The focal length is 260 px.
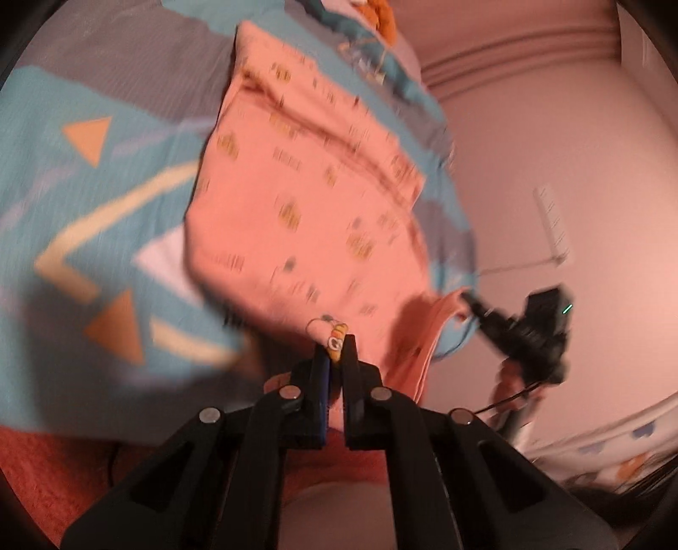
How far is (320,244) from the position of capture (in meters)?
0.22

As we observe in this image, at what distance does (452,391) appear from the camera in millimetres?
1136

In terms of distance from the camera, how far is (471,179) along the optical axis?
125.0 cm

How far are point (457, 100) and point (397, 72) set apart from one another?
1.19m

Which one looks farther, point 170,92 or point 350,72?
point 350,72

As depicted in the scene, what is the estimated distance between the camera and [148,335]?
102 mm

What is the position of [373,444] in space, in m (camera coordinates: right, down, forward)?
(0.009, 0.047, 0.061)

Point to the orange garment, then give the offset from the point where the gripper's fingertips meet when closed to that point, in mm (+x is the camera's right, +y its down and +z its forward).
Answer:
(305, 186), offset (-30, -116, 92)

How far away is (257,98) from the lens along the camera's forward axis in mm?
192

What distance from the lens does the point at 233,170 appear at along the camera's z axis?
0.516ft

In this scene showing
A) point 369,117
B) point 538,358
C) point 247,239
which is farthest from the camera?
point 369,117

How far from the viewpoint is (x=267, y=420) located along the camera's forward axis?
0.198 ft

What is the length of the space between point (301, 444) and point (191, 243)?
118mm

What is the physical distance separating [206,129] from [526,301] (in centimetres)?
42.0

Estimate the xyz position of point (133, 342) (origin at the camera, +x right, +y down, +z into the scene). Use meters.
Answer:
(-0.101, 0.032, 0.095)

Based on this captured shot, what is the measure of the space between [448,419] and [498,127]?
169.8 centimetres

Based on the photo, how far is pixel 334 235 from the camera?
239 mm

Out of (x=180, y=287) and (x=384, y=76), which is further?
(x=384, y=76)
